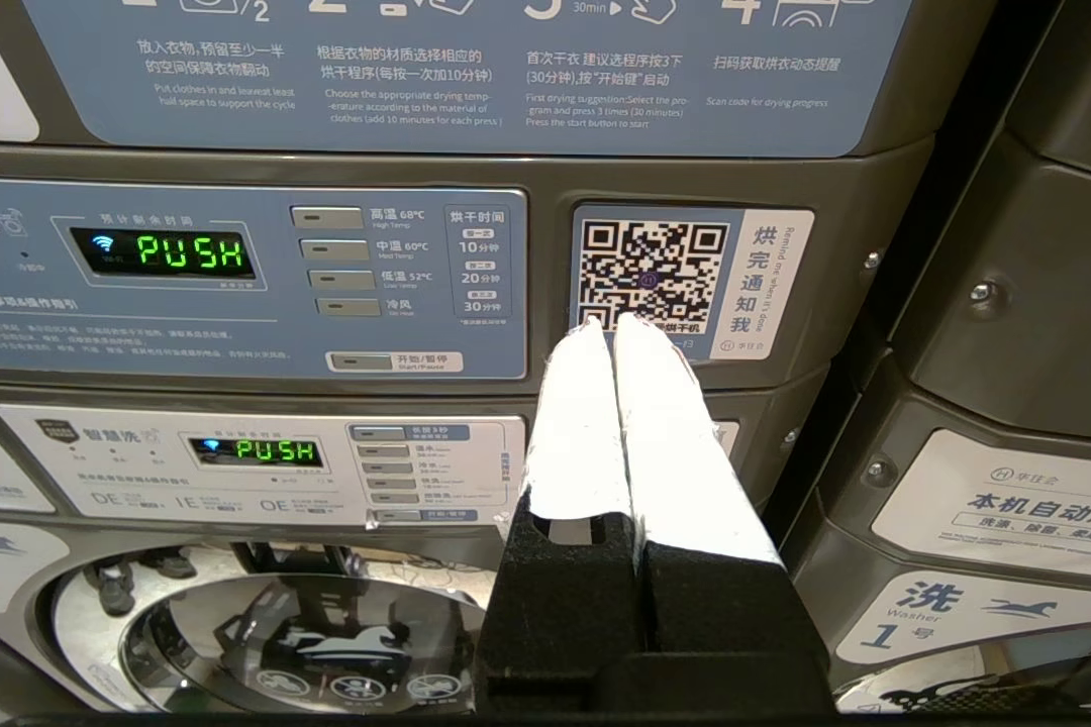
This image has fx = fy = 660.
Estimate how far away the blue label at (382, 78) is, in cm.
22.9
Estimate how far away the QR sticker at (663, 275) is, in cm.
29.4
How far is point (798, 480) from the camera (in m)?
0.480
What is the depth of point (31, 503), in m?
0.408
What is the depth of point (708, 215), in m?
0.270
